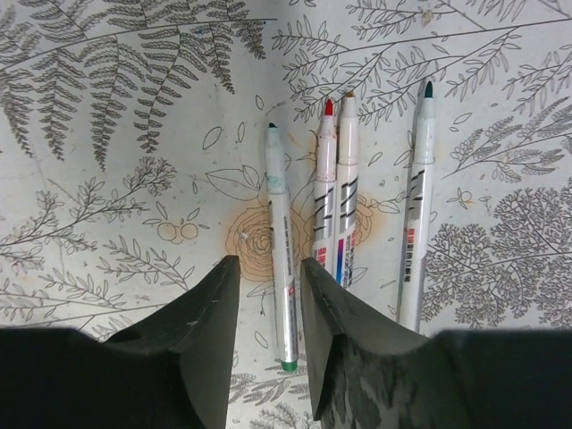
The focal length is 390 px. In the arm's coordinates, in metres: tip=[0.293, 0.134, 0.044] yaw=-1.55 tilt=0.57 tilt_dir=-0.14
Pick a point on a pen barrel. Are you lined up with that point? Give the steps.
Pen barrel: at (280, 209)
Where the gripper would land: (261, 229)
Error right in the image ≈ 0.008 m
Error up in the image ≈ 0.011 m
Image right, in the arm's axes = (cos(yaw), sin(yaw)) = (cos(-1.55), sin(-1.55)) = (0.021, -1.000)
Image up, in the arm's axes = (-sin(yaw), cos(yaw)) = (1.000, 0.021)
Move = error right × image right + error up × image up = 0.008 × (0.021, -1.000) + 0.011 × (1.000, 0.021) = (0.011, -0.008) m
New position = tip + move = (0.293, 0.134) + (0.011, -0.008) = (0.304, 0.126) m
Length of the move = √(0.011² + (-0.008)²) = 0.014 m
Lined up (within 0.02 m)? 0.014 < 0.02, so yes
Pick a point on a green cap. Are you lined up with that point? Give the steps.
Green cap: at (288, 365)
Where the gripper would land: (261, 229)
Error right in the image ≈ 0.012 m
Error up in the image ≈ -0.075 m
Image right, in the arm's axes = (cos(yaw), sin(yaw)) = (cos(-1.55), sin(-1.55)) = (0.021, -1.000)
Image up, in the arm's axes = (-sin(yaw), cos(yaw)) = (1.000, 0.021)
Move = error right × image right + error up × image up = 0.012 × (0.021, -1.000) + (-0.075) × (1.000, 0.021) = (-0.075, -0.014) m
New position = tip + move = (0.293, 0.134) + (-0.075, -0.014) = (0.218, 0.120) m
Length of the move = √((-0.075)² + (-0.014)²) = 0.076 m
Lined up (within 0.02 m)? 0.076 ≥ 0.02, so no
